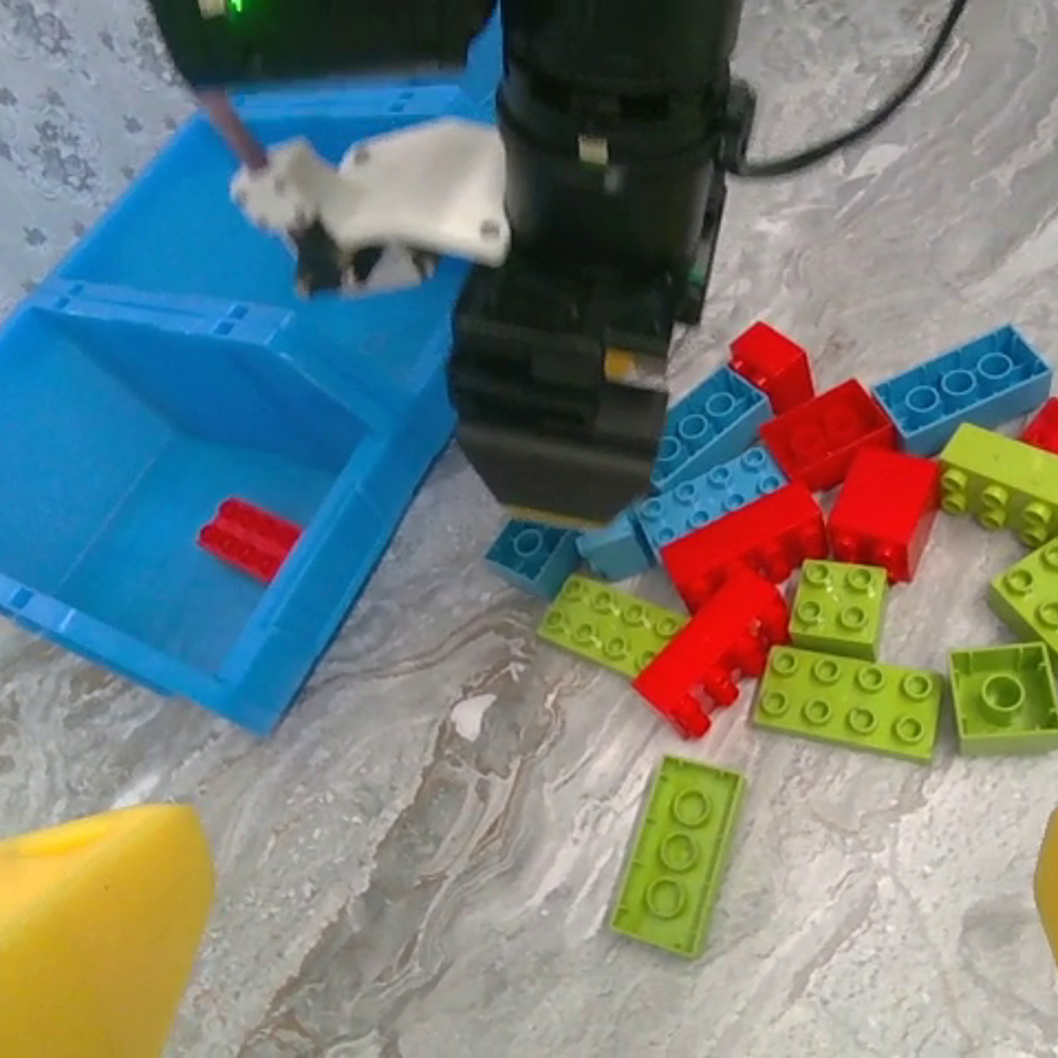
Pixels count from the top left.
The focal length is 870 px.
> If the camera photo were rotated 360 degrees, which side of the red lego at pixel (889, 501) would the green brick at pixel (673, 876) appear on: right or left?
[A] left
[B] right
A
> When handing tools across in bottom-to-top image order, which of the green brick at pixel (673, 876) or the blue brick at pixel (990, 380) passes over first?
[A] the blue brick
[B] the green brick
B
